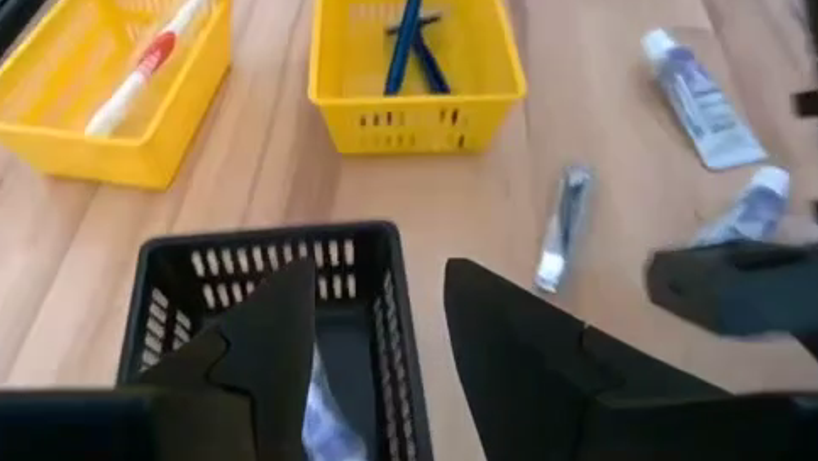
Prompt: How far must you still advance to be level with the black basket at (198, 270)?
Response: Something like 4.9 inches.

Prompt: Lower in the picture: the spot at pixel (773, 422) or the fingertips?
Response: The spot at pixel (773, 422) is lower in the picture.

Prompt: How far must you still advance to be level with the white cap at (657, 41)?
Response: Something like 10.6 inches.

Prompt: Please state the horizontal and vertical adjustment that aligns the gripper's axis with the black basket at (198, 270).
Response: The sideways and vertical offset from the gripper's axis to the black basket at (198, 270) is 2.8 inches left and 2.5 inches down.

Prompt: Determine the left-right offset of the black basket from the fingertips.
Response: Just about 2.8 inches left.

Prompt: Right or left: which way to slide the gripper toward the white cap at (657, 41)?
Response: Pretty sure it's right.

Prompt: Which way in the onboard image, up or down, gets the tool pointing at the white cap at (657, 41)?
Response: Head up to aim at the white cap at (657, 41).

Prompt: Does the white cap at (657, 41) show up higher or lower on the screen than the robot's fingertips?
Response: The white cap at (657, 41) is higher in the camera image.

